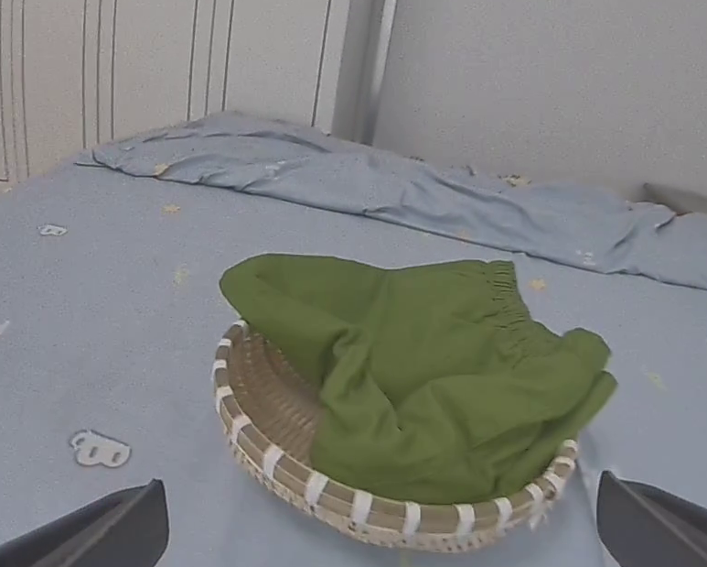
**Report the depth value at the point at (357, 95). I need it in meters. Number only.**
1.662

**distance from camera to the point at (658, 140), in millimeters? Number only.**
1624

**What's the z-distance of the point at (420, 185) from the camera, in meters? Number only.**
0.906

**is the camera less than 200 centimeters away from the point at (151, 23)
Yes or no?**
Yes.

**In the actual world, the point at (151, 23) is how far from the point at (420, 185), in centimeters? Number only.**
102.4

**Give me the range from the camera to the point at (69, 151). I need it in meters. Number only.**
1.508

